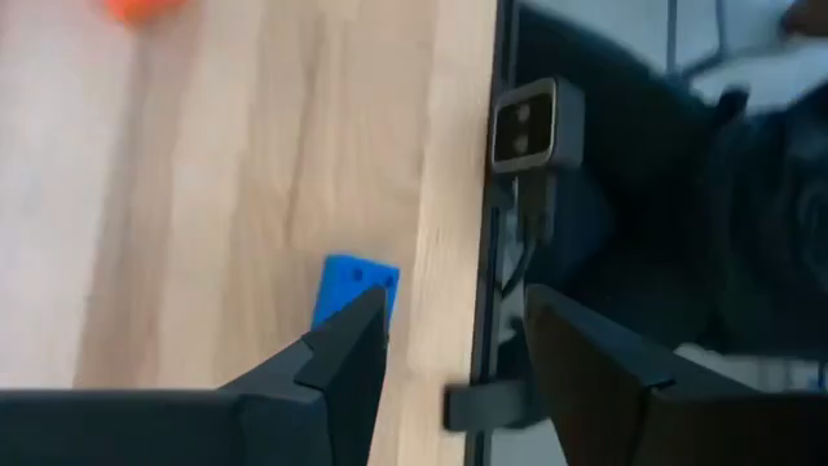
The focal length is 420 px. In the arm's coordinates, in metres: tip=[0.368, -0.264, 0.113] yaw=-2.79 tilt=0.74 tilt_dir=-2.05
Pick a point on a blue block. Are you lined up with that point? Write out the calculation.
Blue block: at (352, 273)
Where the gripper would land, going straight down: (309, 300)
Error right in the picture ~ 0.013 m
Error up in the picture ~ 0.013 m
Picture right, in the arm's axes = (cos(yaw), sin(yaw)) = (cos(-2.79), sin(-2.79)) = (-0.939, -0.344)
Picture up, in the arm's axes = (-sin(yaw), cos(yaw)) = (0.344, -0.939)
Move = error right * picture right + error up * picture up = 0.013 * (-0.939, -0.344) + 0.013 * (0.344, -0.939) = (-0.008, -0.017) m
Goal = tip + move = (0.368, -0.264) + (-0.008, -0.017) = (0.360, -0.281) m
Length of the move = sqrt((-0.008)**2 + (-0.017)**2) = 0.019 m
Lined up (within 0.02 m)? 0.019 < 0.02, so yes
